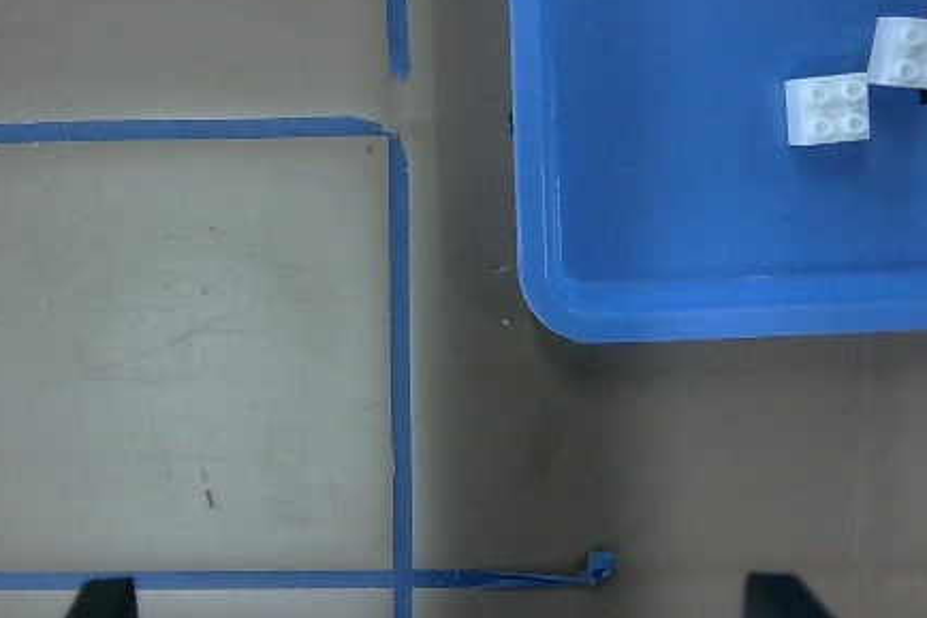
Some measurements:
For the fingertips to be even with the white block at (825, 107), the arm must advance 32.5 centimeters.
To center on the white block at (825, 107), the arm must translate right.
